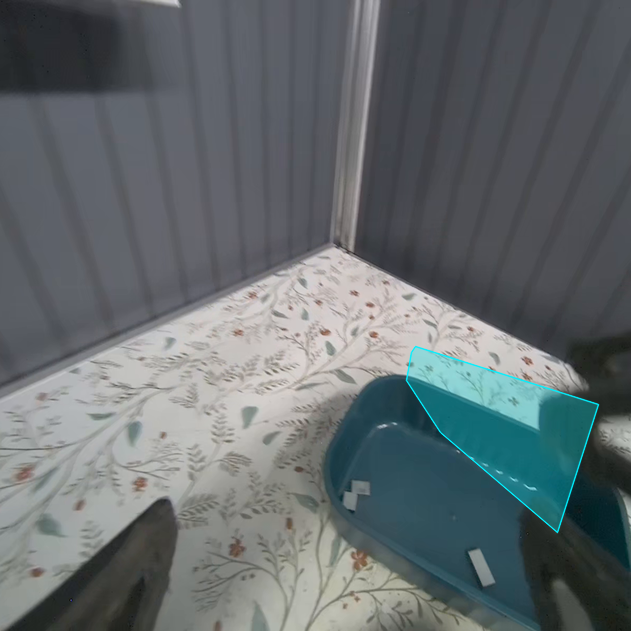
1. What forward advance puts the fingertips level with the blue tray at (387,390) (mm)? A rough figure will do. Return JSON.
{"value_mm": 249}
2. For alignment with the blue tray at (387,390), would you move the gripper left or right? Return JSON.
{"value": "right"}
